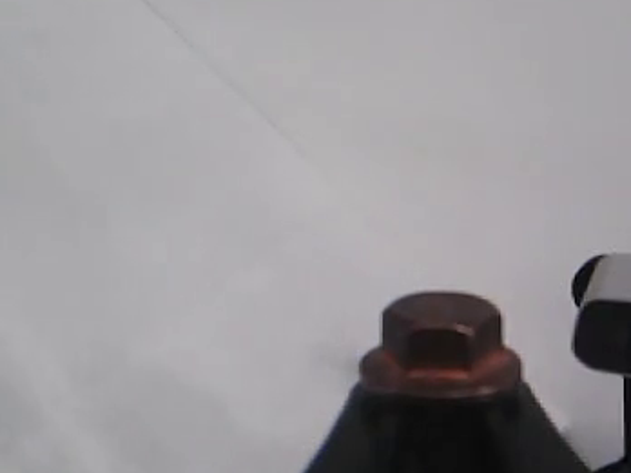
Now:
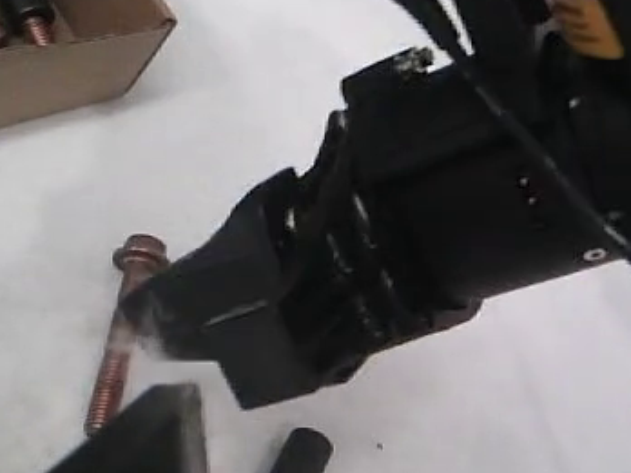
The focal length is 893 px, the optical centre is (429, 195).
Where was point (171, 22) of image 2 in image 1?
out of view
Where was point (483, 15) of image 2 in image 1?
moved
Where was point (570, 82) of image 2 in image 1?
moved
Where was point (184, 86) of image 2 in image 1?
out of view
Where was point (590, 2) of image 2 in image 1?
moved
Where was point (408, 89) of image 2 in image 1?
moved
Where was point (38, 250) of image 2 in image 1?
out of view
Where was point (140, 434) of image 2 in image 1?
on the gripper
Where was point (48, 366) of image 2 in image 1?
out of view
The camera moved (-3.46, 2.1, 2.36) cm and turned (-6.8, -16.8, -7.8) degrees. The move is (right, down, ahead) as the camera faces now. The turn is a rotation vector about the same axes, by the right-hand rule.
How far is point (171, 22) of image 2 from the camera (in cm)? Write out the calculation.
In image 1: out of view, so can't triangulate
Depth ~ 34.3 cm
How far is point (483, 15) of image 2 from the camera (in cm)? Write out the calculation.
In image 1: it moved, so can't triangulate
Depth ~ 18.2 cm
